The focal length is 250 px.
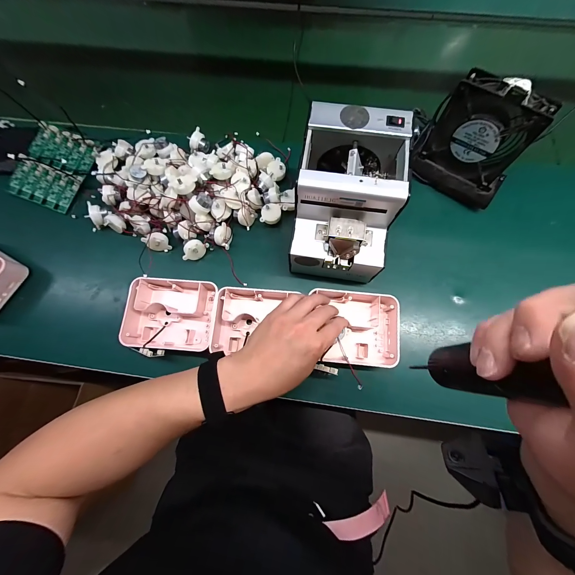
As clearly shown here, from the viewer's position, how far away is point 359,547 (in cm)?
34.9

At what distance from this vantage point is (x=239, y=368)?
0.262 m

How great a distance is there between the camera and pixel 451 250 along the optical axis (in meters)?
0.387

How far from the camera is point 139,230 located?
40.5 centimetres

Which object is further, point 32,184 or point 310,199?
point 32,184

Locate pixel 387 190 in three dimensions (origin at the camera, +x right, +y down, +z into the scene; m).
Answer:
(0.109, -0.106, 0.276)

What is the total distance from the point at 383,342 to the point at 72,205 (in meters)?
0.562

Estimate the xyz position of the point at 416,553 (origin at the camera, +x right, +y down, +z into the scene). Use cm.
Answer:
(26.7, 55.0, 52.1)

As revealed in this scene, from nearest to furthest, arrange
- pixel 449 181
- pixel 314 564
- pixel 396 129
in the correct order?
pixel 396 129 → pixel 314 564 → pixel 449 181

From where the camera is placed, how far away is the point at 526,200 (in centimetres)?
49.6

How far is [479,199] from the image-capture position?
40.2 centimetres

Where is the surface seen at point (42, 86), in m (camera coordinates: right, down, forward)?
(-0.677, -0.555, 0.697)

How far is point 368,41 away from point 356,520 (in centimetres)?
129.8

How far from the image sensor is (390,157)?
1.109 ft

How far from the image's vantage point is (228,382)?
25.7 centimetres

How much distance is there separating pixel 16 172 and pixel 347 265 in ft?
1.898

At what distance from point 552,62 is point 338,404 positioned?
1118 millimetres

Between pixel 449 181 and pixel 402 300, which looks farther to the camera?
pixel 449 181

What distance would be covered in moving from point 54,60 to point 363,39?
3.076ft

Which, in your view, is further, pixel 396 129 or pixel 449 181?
pixel 449 181

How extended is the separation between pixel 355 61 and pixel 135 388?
1.182 m

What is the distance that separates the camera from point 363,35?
851 mm

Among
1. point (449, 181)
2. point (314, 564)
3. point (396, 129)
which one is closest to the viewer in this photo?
point (396, 129)
